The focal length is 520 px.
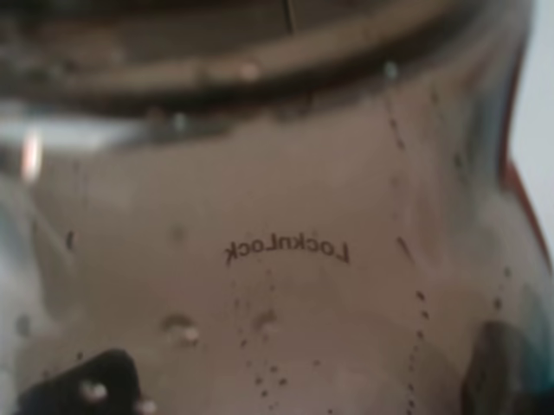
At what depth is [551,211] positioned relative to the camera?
26.2cm

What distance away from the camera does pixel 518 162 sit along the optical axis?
0.29 m

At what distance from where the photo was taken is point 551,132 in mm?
304

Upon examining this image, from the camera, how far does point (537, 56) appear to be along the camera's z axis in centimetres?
36.3

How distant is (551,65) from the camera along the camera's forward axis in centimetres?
35.4
